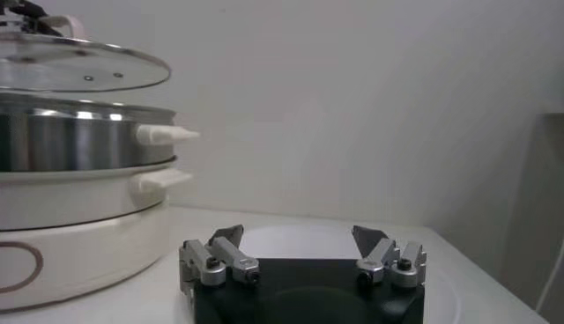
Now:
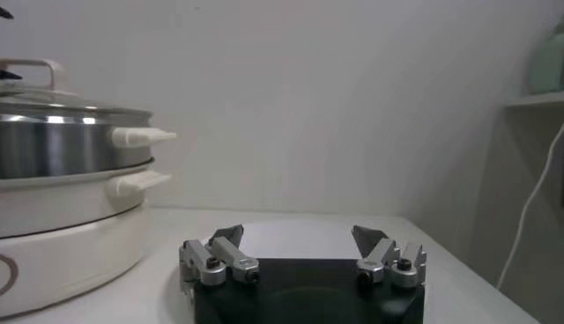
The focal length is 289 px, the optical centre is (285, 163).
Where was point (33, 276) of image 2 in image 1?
[58, 267]
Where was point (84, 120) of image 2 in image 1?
[111, 116]
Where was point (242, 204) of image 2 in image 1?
[262, 207]
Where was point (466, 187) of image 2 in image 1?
[498, 200]
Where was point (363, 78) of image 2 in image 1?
[390, 83]
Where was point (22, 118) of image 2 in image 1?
[54, 113]
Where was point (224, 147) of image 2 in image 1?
[245, 149]
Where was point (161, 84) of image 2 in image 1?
[187, 85]
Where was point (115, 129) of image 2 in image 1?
[140, 126]
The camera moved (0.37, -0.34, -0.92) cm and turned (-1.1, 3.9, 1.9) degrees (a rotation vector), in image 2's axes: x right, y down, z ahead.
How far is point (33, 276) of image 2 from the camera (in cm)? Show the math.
Match in image 1: (58, 267)
Lens distortion: small
Corrected for the turn = (58, 267) rotated by (1.1, -3.9, -1.9) degrees = (30, 275)
Disparity in x = 30 - 33 = -3 px, too small to triangulate
Depth ≈ 29.6 cm
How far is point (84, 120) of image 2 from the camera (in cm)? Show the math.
Match in image 1: (111, 116)
Lens distortion: small
Corrected for the turn = (111, 116) rotated by (1.1, -3.9, -1.9) degrees = (81, 114)
Disparity in y = 114 - 120 = -6 px, too small to triangulate
Depth ≈ 31.7 cm
